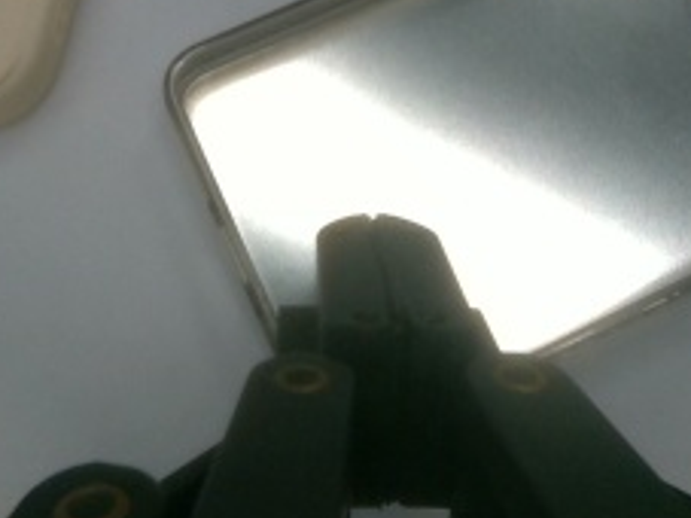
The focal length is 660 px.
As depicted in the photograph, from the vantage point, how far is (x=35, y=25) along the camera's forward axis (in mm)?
130

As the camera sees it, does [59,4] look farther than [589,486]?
Yes

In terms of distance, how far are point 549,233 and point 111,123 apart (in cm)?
8.9

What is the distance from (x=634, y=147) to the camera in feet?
0.430

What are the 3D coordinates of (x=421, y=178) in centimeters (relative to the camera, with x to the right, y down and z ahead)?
(1.4, -1.6, 12.7)

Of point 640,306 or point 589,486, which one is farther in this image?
point 640,306

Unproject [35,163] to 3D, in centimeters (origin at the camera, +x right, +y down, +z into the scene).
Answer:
(-6.2, -1.9, 12.9)

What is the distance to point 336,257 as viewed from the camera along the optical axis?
89 mm

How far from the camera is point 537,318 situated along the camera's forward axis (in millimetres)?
124

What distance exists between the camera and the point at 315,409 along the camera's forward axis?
6.5 cm

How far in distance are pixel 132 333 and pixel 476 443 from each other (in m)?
0.078

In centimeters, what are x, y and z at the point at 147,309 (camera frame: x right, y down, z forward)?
(-3.8, 1.0, 12.5)

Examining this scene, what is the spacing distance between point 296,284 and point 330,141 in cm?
3.4

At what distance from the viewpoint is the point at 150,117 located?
0.131 m

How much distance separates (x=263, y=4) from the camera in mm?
135

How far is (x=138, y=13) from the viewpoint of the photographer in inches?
5.28

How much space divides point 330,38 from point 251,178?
1.32 inches

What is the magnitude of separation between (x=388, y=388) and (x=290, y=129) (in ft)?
0.218

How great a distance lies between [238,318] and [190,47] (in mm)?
57

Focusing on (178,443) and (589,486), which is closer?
(589,486)

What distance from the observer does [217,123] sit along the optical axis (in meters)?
0.128
